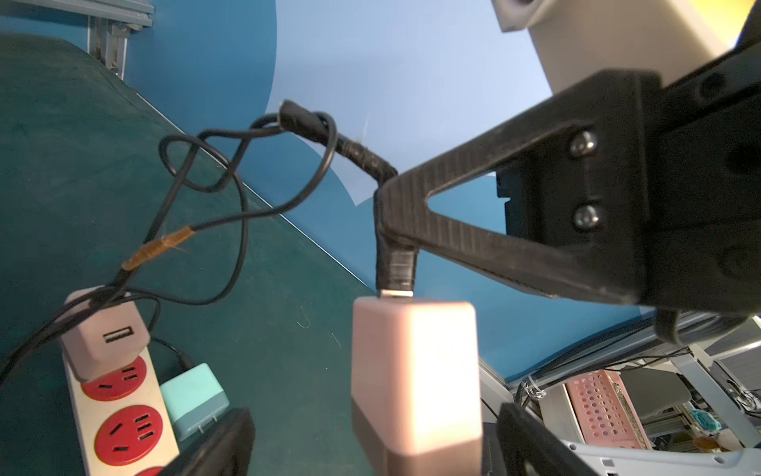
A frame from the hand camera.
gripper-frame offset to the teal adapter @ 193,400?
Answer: 15.5 centimeters left, 11.8 centimeters down and 8.7 centimeters forward.
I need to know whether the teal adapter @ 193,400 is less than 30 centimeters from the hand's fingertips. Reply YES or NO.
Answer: YES.
